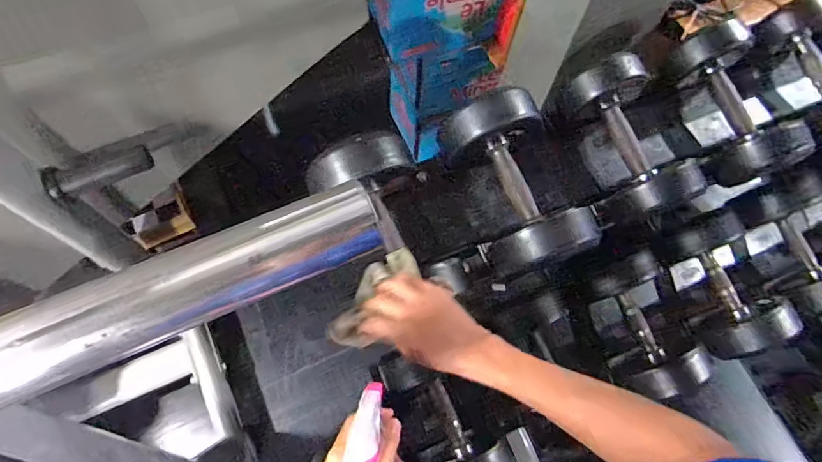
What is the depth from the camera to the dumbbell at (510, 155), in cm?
72.1
